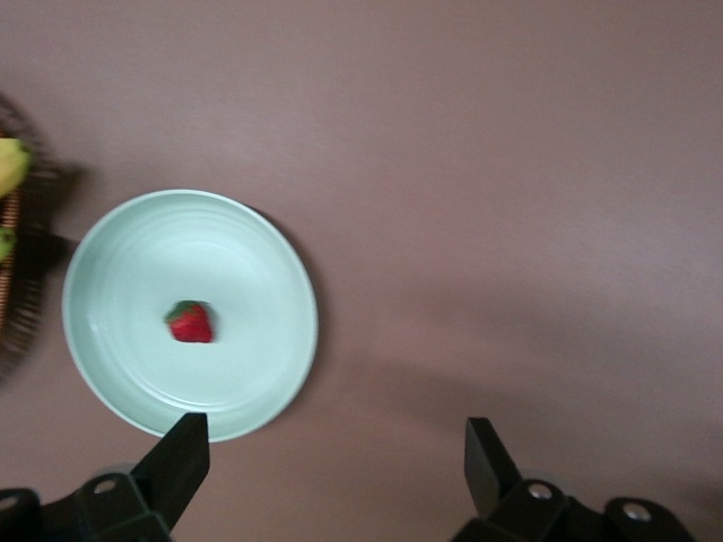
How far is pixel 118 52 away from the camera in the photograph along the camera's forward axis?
334 millimetres

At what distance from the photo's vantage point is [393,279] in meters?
0.345

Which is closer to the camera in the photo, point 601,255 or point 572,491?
point 601,255

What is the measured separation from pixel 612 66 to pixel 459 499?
0.358 meters

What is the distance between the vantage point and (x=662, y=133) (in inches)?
12.53

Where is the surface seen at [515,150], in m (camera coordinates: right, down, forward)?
(0.113, -0.094, 0.327)

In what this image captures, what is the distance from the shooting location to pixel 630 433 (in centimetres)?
34.8

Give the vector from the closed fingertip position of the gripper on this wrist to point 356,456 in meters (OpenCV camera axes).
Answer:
(0.003, 0.089, 0.201)

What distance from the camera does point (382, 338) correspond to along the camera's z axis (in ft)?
1.152

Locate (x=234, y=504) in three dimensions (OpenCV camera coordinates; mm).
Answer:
(-113, 198, 377)

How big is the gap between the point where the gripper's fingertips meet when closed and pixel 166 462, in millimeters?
64

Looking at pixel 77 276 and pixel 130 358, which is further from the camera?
pixel 130 358

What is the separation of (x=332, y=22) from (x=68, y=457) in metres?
0.427

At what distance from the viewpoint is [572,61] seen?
1.036ft

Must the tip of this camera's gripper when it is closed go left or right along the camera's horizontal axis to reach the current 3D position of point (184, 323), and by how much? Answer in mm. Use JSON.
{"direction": "left", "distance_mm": 125}

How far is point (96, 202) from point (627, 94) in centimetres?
41.7

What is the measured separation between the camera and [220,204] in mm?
326

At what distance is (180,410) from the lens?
0.358 m

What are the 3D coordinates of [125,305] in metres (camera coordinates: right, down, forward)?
(-0.196, 0.024, 0.356)

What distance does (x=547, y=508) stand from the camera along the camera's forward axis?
9.8cm

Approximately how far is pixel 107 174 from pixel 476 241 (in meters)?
0.297

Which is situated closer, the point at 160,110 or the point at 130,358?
the point at 160,110

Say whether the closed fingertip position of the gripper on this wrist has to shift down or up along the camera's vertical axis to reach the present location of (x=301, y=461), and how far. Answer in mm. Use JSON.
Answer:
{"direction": "down", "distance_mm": 94}

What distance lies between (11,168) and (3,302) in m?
0.107

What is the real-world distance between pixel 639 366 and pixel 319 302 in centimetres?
25.8
